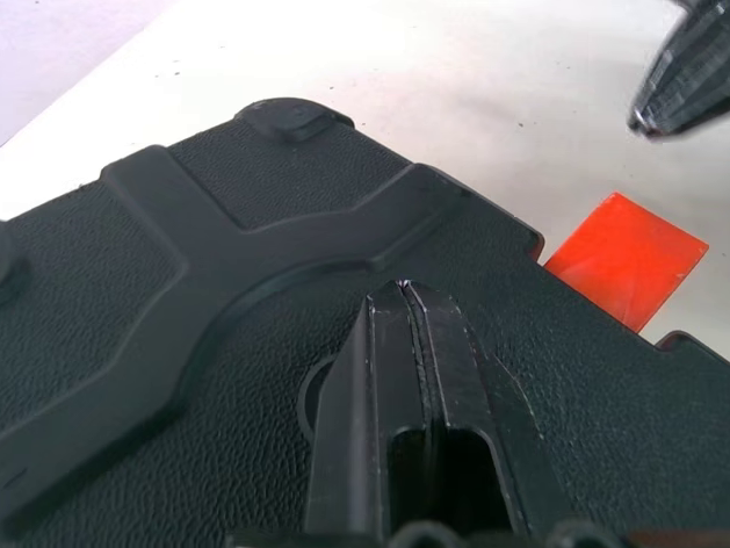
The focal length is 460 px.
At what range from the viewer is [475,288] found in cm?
11.7

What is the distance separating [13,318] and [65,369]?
2.4cm

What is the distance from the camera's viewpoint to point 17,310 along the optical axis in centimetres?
11.4

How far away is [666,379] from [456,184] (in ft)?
0.254

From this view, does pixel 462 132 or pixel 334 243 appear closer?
pixel 334 243

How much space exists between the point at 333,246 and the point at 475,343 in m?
0.063

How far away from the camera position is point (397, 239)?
127mm

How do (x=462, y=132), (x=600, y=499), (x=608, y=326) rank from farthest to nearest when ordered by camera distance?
(x=462, y=132) > (x=608, y=326) > (x=600, y=499)

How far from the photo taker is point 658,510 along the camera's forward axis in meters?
0.088

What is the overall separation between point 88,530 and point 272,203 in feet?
0.315

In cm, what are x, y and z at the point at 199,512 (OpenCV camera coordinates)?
(-3.0, 4.3, 8.2)

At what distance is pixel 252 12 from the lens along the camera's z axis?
0.317 metres

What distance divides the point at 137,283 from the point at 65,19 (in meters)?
0.279

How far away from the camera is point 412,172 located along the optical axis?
147 mm

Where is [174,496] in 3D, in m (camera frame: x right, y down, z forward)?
(-0.035, 0.041, 0.083)

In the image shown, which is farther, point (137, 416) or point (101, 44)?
point (101, 44)

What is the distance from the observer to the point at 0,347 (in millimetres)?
107

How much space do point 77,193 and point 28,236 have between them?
0.068 feet

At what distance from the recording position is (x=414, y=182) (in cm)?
14.4

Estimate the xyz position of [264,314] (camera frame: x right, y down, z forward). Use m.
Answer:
(-0.024, 0.010, 0.110)

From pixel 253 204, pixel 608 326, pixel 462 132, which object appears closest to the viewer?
pixel 608 326

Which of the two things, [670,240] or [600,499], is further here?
[670,240]

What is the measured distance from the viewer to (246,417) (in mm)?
93
